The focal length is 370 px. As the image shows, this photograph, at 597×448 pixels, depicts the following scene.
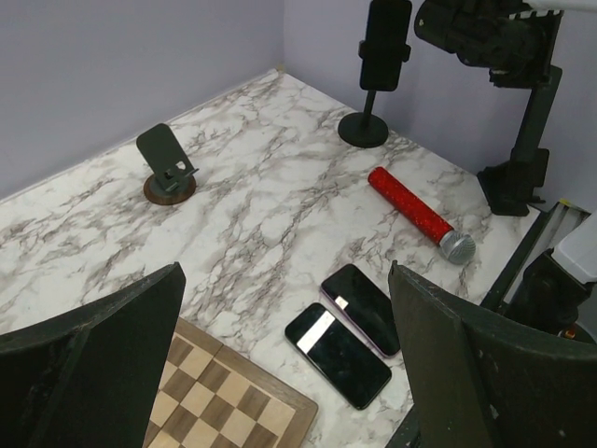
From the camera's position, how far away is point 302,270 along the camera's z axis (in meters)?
0.58

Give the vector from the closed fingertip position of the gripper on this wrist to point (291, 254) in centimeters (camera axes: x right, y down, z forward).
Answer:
(-0.9, 2.4, 45.2)

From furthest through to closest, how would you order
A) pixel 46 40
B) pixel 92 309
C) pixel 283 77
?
pixel 283 77
pixel 46 40
pixel 92 309

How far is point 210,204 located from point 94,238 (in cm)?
19.6

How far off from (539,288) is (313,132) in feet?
1.75

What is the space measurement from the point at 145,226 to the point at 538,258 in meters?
0.59

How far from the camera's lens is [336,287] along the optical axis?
55.6 centimetres

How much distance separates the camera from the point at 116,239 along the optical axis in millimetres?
598

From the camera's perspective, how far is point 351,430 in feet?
1.45

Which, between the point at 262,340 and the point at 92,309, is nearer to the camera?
the point at 92,309

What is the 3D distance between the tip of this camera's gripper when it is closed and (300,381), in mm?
373

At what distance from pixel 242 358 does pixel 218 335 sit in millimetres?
62

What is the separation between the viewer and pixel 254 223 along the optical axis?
637mm

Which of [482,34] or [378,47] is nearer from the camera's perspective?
[482,34]

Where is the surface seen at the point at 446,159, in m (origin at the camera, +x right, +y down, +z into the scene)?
(0.329, -0.157, 0.824)

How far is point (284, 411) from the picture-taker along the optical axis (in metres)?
0.43

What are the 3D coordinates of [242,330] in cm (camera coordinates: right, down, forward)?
(-8.2, 14.4, 51.4)

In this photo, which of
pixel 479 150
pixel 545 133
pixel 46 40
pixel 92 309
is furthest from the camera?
pixel 479 150

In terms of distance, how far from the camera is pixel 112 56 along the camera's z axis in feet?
2.14

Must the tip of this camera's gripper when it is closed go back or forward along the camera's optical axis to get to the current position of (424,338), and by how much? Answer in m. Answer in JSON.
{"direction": "back", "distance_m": 0.040}

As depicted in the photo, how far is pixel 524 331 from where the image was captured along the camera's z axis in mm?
81

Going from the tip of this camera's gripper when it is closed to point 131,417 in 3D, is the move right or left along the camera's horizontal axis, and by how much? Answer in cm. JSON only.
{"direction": "left", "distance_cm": 4.3}

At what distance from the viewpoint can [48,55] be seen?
57.7 centimetres

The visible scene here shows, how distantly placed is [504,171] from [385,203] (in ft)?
0.84

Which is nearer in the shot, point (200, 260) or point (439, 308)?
point (439, 308)

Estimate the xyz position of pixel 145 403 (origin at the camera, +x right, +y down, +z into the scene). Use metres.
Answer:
(-0.049, 0.055, 0.114)

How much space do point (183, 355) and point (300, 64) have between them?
791 mm
